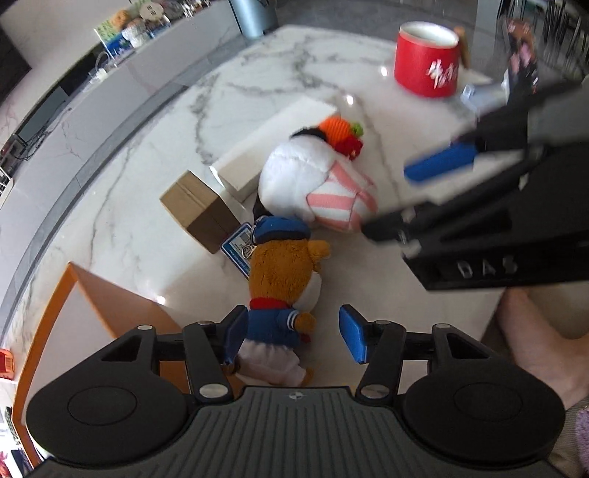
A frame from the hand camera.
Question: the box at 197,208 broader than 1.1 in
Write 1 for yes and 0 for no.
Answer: 1

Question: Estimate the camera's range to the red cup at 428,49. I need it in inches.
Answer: about 9.3 in

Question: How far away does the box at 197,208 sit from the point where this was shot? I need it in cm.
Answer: about 23.0 cm

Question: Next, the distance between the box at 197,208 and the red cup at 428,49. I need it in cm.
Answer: about 31.8 cm

